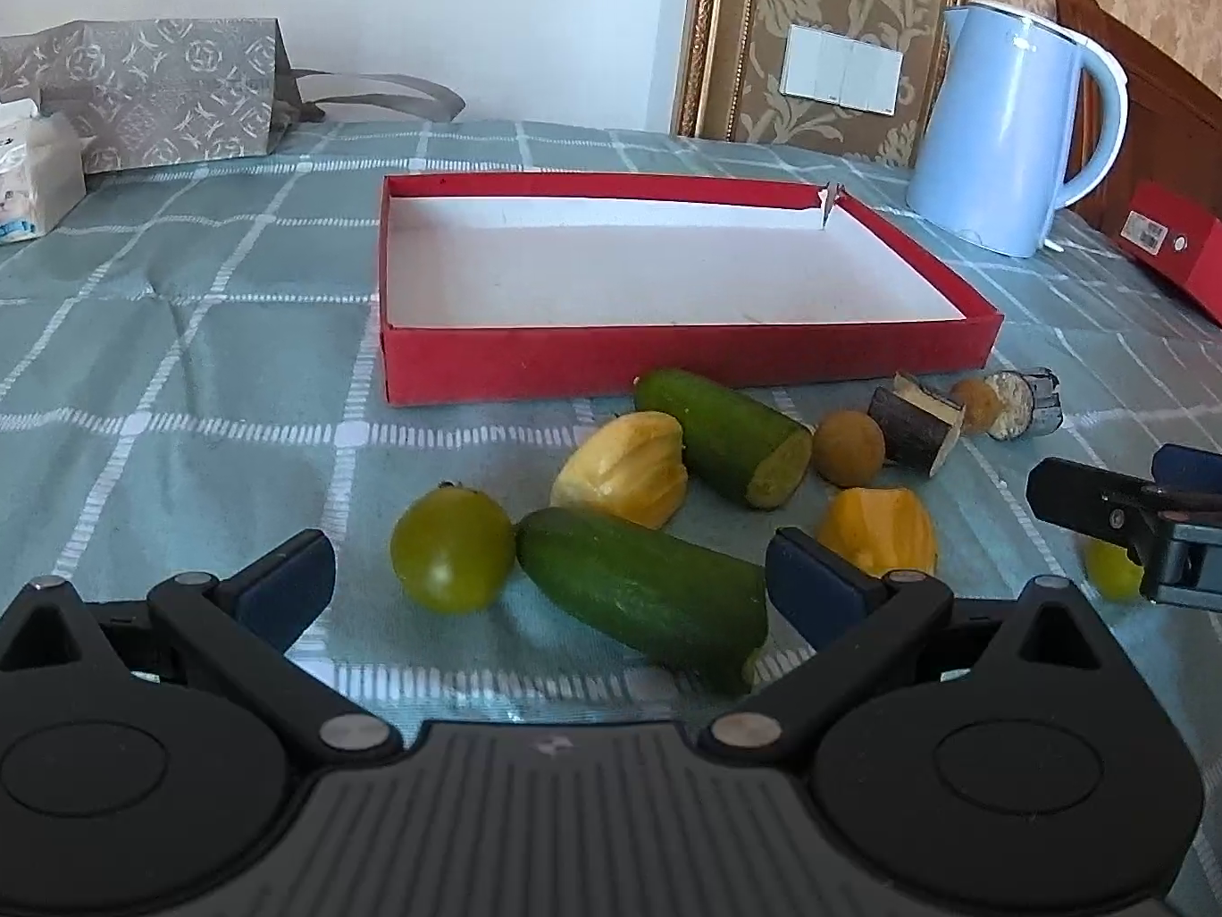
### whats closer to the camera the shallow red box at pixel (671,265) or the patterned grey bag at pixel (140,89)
The shallow red box, it seems.

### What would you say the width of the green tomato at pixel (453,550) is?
Maybe 33 mm.

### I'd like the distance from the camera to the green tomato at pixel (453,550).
Roughly 167 mm from the viewpoint.

